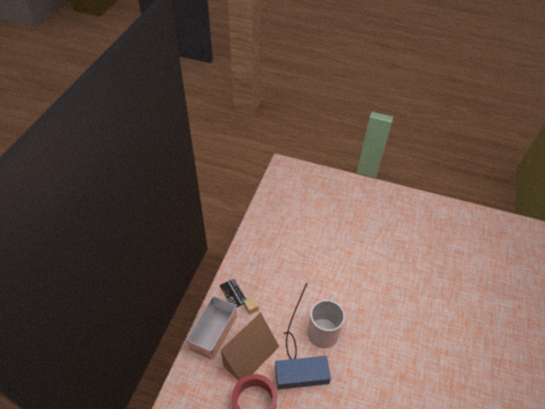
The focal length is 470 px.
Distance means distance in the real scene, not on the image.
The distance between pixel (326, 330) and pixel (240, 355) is 0.199 m.
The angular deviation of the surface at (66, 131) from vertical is 0°.
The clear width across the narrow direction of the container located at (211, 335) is 0.062 m.
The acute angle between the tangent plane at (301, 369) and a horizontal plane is 0°.
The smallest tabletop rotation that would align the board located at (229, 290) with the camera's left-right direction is 60°.
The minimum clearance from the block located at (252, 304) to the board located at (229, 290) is 0.007 m.
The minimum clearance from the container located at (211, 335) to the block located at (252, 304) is 0.028 m.
